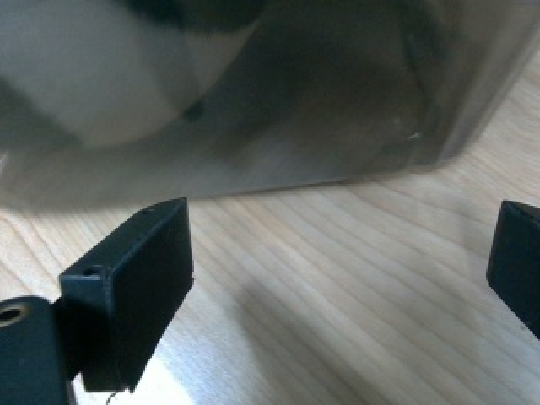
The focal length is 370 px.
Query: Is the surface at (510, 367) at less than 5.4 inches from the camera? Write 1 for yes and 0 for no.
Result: 1
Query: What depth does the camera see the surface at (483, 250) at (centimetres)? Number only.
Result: 11.1
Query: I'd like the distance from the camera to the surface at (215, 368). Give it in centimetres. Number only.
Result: 11.0
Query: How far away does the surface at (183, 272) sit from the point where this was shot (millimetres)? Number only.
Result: 88
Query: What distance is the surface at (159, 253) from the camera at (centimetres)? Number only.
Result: 7.8
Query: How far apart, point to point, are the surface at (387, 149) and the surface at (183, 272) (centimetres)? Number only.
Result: 8.9
